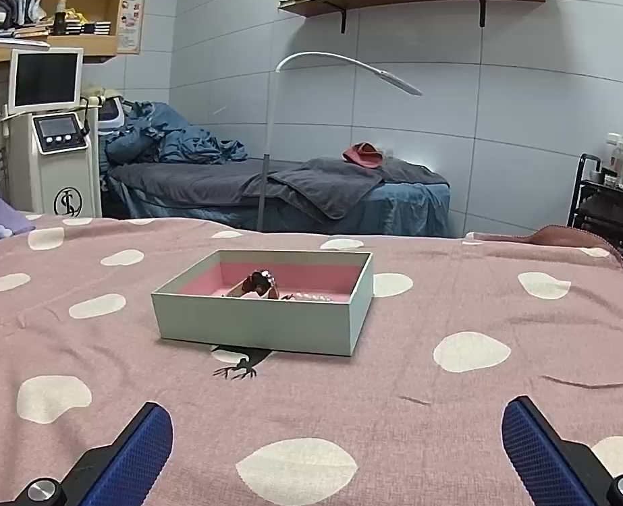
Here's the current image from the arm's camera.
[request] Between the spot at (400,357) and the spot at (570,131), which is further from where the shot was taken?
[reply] The spot at (570,131)
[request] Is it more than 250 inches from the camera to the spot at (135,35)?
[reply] Nope
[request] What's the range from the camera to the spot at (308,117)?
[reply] 79.8 inches
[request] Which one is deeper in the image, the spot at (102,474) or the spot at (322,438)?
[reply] The spot at (322,438)
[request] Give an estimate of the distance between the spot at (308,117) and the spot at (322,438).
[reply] 77.1 inches
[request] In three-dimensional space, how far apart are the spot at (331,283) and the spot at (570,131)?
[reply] 48.4 inches
